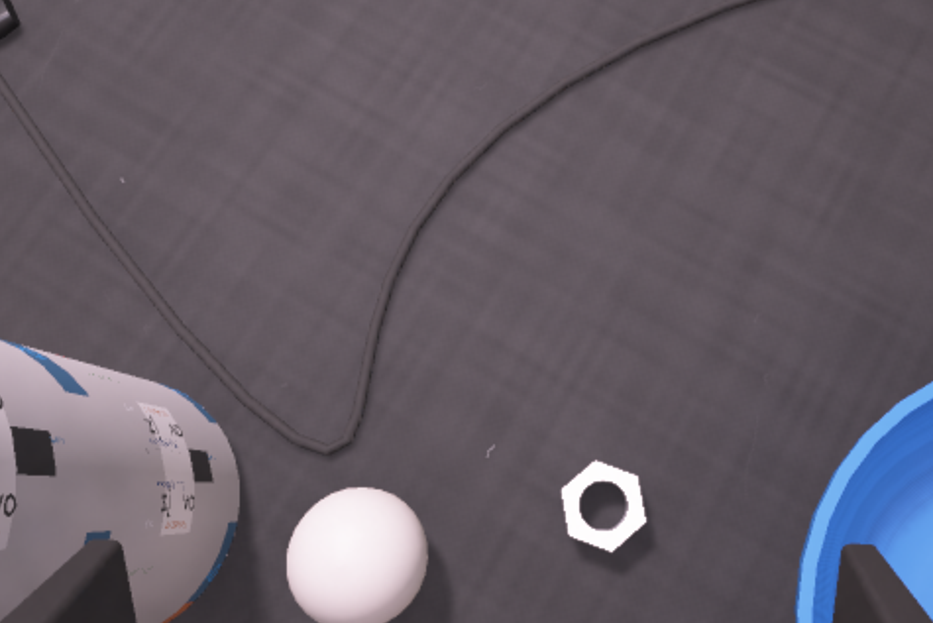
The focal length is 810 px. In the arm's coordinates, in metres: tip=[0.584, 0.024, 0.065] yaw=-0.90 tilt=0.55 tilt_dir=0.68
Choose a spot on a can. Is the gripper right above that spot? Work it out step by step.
Can: pixel (67, 484)
Where the gripper would land: (530, 548)
Offset right in the image ≈ -0.075 m
Offset up in the image ≈ 0.015 m
Image right, in the arm's axes = (cos(yaw), sin(yaw)) = (cos(-0.90), sin(-0.90)) = (0.622, -0.783)
Image up, in the arm's axes = (-sin(yaw), cos(yaw)) = (0.783, 0.622)
Move = offset right · image right + offset up · image up = -0.075 · (0.622, -0.783) + 0.015 · (0.783, 0.622) = (-0.035, 0.068) m
Target = tip + move = (0.584, 0.024) + (-0.035, 0.068) = (0.549, 0.092) m
Distance to move = √((-0.035)² + 0.068²) = 0.076 m
Lined up (within 0.02 m)? 0.076 ≥ 0.02, so no
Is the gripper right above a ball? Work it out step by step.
Ball: pixel (356, 559)
Where the gripper would land: (530, 548)
Offset right in the image ≈ -0.036 m
Offset up in the image ≈ -0.001 m
Image right, in the arm's axes = (cos(yaw), sin(yaw)) = (cos(-0.90), sin(-0.90)) = (0.622, -0.783)
Image up, in the arm's axes = (-sin(yaw), cos(yaw)) = (0.783, 0.622)
Move = offset right · image right + offset up · image up = -0.036 · (0.622, -0.783) + (-0.001) · (0.783, 0.622) = (-0.023, 0.028) m
Target = tip + move = (0.584, 0.024) + (-0.023, 0.028) = (0.561, 0.052) m
Distance to move = √((-0.023)² + 0.028²) = 0.036 m
Lined up (within 0.02 m)? 0.036 ≥ 0.02, so no
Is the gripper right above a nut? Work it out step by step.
Nut: pixel (631, 511)
Where the gripper would land: (530, 548)
Offset right in the image ≈ 0.027 m
Offset up in the image ≈ 0.009 m
Image right, in the arm's axes = (cos(yaw), sin(yaw)) = (cos(-0.90), sin(-0.90)) = (0.622, -0.783)
Image up, in the arm's axes = (-sin(yaw), cos(yaw)) = (0.783, 0.622)
Move = offset right · image right + offset up · image up = 0.027 · (0.622, -0.783) + 0.009 · (0.783, 0.622) = (0.024, -0.016) m
Target = tip + move = (0.584, 0.024) + (0.024, -0.016) = (0.608, 0.008) m
Distance to move = √(0.024² + (-0.016)²) = 0.029 m
Lined up (within 0.02 m)? 0.029 ≥ 0.02, so no
